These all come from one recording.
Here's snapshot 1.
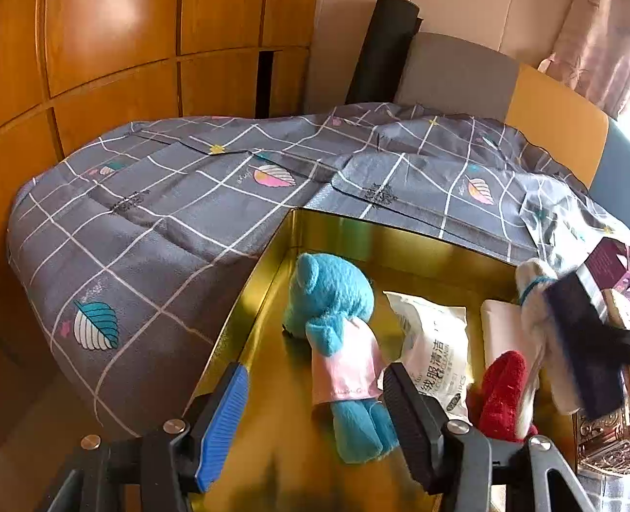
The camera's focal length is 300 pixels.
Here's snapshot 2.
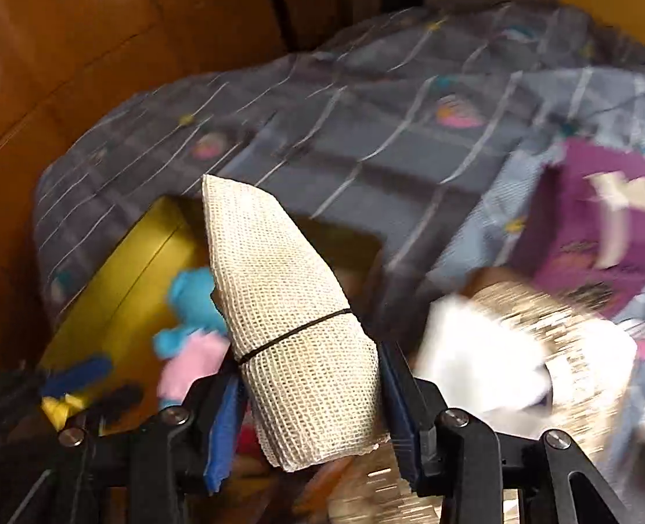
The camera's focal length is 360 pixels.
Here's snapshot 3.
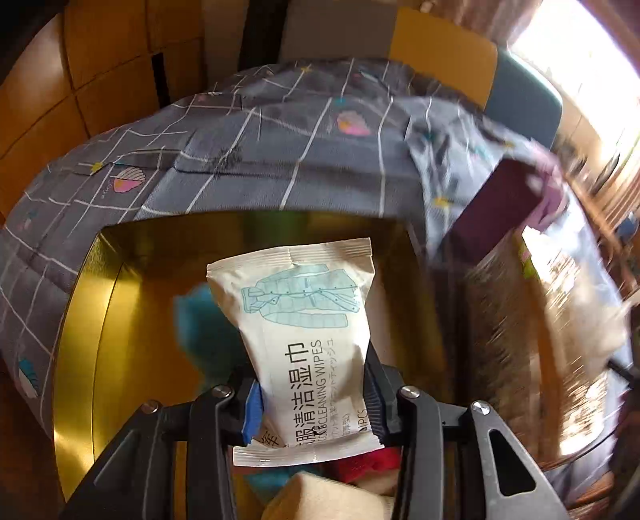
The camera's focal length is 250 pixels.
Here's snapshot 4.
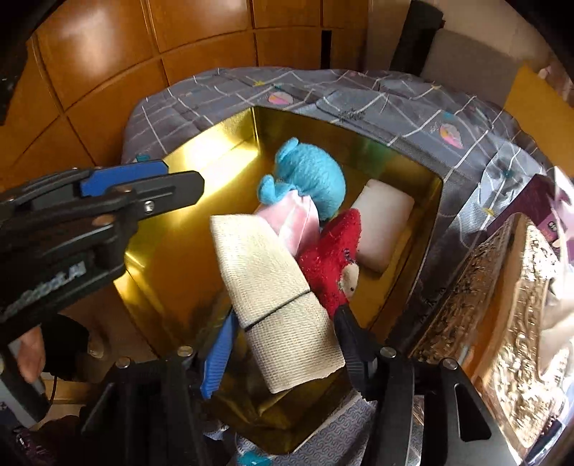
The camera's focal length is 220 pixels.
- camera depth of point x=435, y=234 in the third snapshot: 25 cm
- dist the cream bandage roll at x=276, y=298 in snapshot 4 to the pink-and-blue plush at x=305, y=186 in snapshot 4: 10 cm
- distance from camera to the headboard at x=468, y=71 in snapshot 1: 77 cm
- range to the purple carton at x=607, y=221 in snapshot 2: 15 cm
